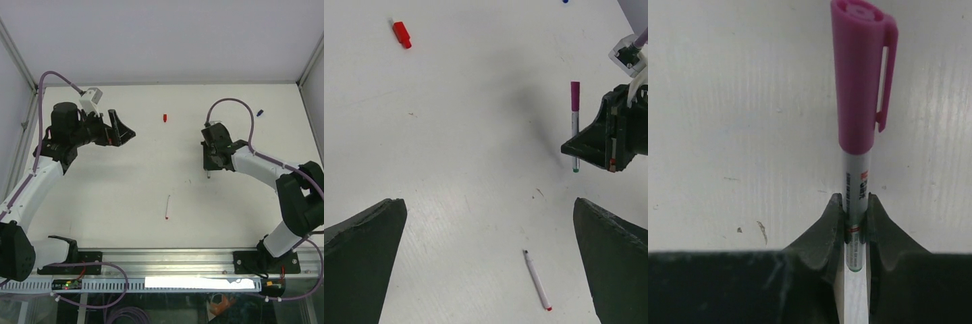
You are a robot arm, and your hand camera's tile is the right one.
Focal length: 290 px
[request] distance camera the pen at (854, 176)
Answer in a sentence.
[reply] The camera is 12.0 centimetres from the pen at (854, 176).
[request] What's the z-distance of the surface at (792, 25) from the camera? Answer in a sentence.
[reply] Its depth is about 16.2 centimetres.
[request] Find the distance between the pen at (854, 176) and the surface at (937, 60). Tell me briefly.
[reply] About 8.5 centimetres, straight-line.
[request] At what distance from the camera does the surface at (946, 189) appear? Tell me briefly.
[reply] Roughly 16.9 centimetres from the viewpoint.
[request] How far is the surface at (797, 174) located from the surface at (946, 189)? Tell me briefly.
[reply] Estimated: 9.3 centimetres.
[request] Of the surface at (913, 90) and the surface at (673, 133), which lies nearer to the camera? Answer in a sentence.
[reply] The surface at (913, 90) is closest.
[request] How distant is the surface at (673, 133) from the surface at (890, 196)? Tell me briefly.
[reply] roughly 14.1 centimetres
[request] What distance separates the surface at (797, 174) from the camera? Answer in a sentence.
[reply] It's about 18.7 centimetres away.
